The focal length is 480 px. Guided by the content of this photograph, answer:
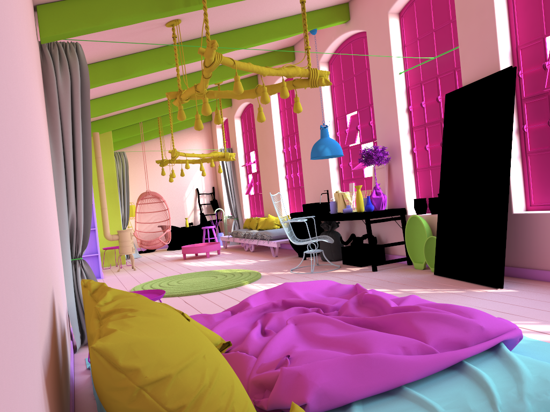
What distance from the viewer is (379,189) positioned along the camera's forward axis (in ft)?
22.4

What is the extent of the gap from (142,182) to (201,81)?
10.0 meters

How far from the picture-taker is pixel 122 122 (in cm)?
1007

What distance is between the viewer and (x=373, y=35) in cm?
707

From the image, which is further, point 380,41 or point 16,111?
point 380,41

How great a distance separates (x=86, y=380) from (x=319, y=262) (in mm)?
5104

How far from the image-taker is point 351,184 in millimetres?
8395

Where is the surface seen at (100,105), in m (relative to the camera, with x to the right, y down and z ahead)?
(-2.93, -1.78, 7.99)

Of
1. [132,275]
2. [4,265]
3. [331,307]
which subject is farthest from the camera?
[132,275]

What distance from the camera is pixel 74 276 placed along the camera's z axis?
14.1 feet

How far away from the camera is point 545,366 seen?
218 cm

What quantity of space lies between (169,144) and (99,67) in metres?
8.64

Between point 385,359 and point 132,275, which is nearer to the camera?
point 385,359

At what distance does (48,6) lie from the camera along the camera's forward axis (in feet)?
13.2

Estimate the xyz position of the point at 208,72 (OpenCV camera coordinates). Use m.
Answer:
(-0.62, -1.30, 4.46)

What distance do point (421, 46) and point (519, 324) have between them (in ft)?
14.0

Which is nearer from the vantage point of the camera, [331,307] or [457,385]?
[457,385]

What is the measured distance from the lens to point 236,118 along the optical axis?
13.2 meters

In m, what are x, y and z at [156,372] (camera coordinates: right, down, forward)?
(-0.36, 0.49, 1.43)

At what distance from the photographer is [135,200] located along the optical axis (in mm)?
14236

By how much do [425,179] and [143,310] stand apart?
5690mm

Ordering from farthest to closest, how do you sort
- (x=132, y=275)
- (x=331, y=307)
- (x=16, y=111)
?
(x=132, y=275), (x=331, y=307), (x=16, y=111)

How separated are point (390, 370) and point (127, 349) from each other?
45.2 inches
